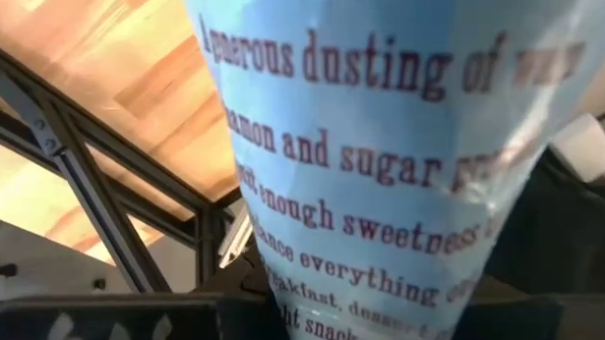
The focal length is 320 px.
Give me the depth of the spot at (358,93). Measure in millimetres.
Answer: I'd estimate 43 mm.
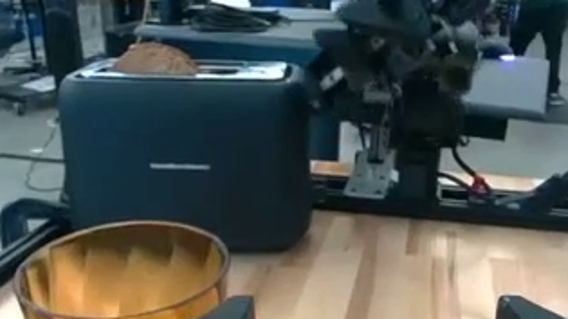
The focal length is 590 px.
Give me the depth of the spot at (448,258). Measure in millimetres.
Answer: I'd estimate 602 mm.
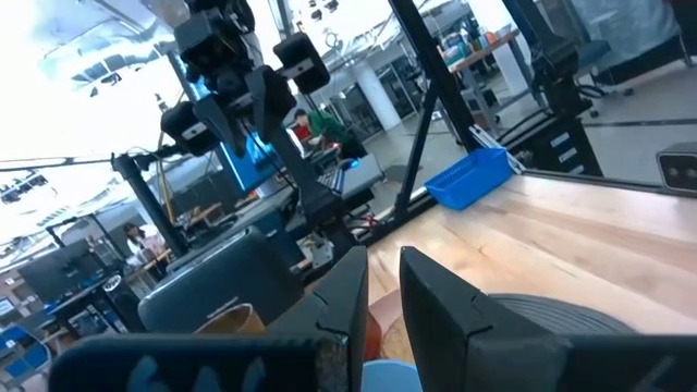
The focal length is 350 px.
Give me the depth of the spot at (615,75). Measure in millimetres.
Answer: I'd estimate 3245 mm.
